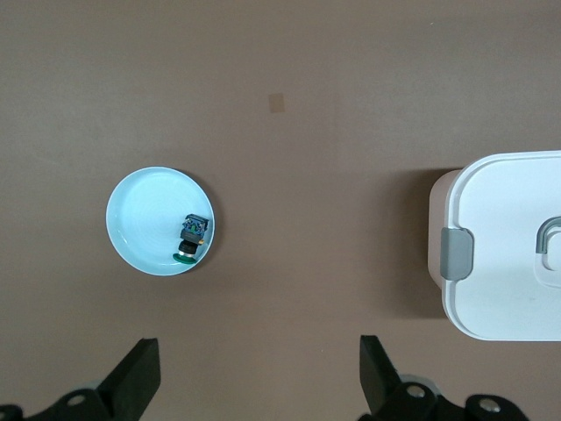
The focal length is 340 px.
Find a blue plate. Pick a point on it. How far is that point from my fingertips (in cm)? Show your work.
Where the fingertips would meet: pixel (261, 342), depth: about 16.4 cm
Blue plate: pixel (149, 206), depth: about 57.9 cm
Forward = object depth - fingertip depth = 57.9 - 16.4 = 41.5 cm
Right of the fingertips: about -21.8 cm
Down from the fingertips: about -7.6 cm
Distance = sqrt(forward^2 + right^2 + down^2) = sqrt(41.5^2 + (-21.8)^2 + (-7.6)^2) = 47.5 cm
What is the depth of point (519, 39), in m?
0.513
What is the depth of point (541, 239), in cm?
40.4
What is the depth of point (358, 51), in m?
0.528
